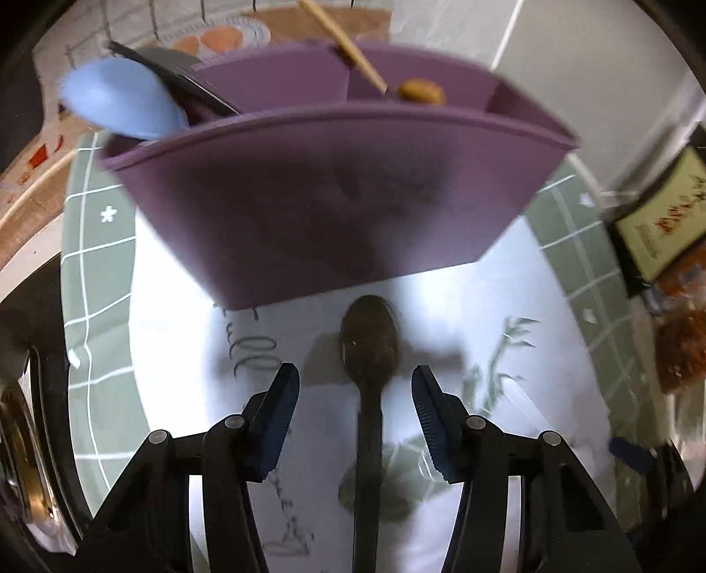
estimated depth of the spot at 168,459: 5 centimeters
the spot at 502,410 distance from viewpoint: 13 centimeters
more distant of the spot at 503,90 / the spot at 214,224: the spot at 503,90
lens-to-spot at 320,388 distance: 13 centimeters
